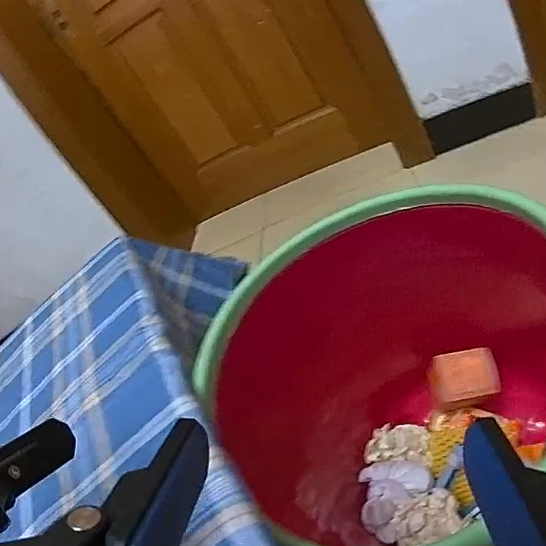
width across the orange box @ (x=467, y=375)	6.3cm.
measured depth of the orange box @ (x=467, y=375)	40.2cm.
